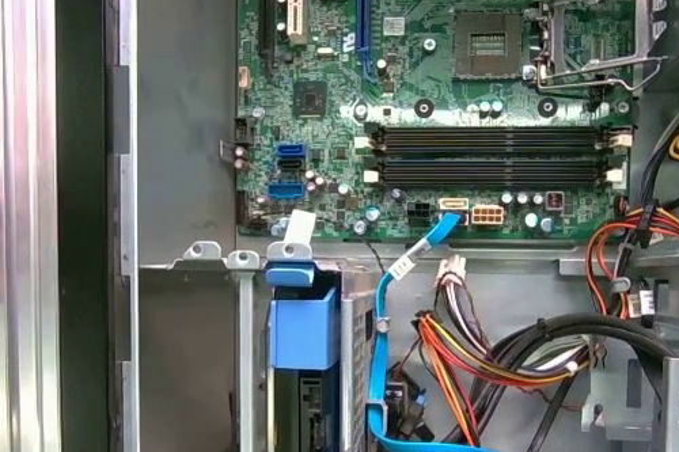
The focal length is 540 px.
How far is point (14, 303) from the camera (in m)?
0.39
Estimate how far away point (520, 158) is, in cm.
32.7
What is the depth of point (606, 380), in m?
0.29
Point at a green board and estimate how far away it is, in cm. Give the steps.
Position in the image: (423, 4)
Endpoints: (237, 100), (631, 103)
Span in the image = sqrt((631 - 237)^2 + (103 - 100)^2) = 394 px
Real span: about 24.5 cm
Distance = focal length * real span / span in the image = 540 * 24.5 / 394 = 33.6 cm
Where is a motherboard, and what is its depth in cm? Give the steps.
Position in the image: (393, 106)
Endpoints: (238, 104), (633, 104)
Span in the image = 633 - 238 = 395 px
Real span: about 24.6 cm
Distance = focal length * real span / span in the image = 540 * 24.6 / 395 = 33.6 cm
